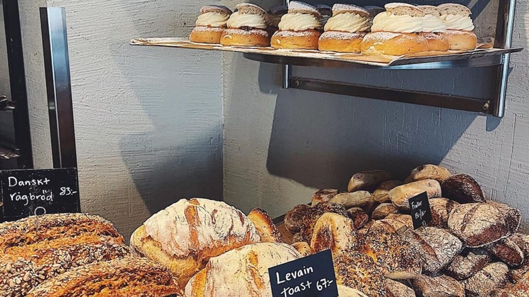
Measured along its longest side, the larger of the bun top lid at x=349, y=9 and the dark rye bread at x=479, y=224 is the dark rye bread.
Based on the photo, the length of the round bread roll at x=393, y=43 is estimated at 10 cm.
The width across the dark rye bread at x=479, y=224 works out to 7 cm.
